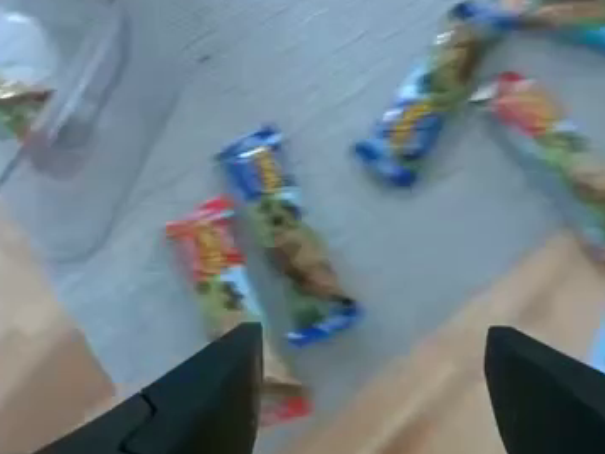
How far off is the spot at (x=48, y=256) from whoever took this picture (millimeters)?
Its depth is about 335 millimeters.
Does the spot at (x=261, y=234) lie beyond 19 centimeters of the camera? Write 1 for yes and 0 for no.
1
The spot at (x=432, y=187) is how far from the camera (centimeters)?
About 33.5 centimeters.
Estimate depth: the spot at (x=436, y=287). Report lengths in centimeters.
It's about 31.3 centimeters away.
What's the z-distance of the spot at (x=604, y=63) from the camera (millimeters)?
Approximately 360 millimeters.
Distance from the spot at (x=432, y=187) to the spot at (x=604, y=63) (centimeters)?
Estimated: 15.0 centimeters.
